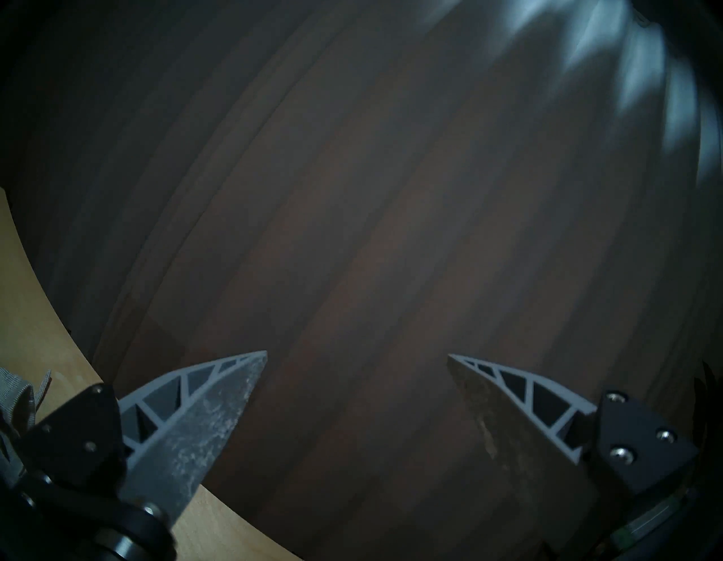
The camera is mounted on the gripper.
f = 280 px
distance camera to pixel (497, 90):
70.3 cm
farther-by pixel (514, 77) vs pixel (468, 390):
60.0 cm
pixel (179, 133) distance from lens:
84.8 cm
